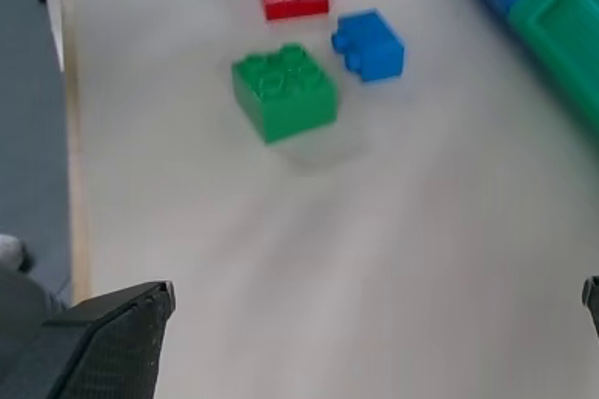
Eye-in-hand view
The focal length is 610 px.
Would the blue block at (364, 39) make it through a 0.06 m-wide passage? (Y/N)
Y.
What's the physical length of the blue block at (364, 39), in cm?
About 3.6 cm.
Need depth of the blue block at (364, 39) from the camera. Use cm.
About 26.6 cm.
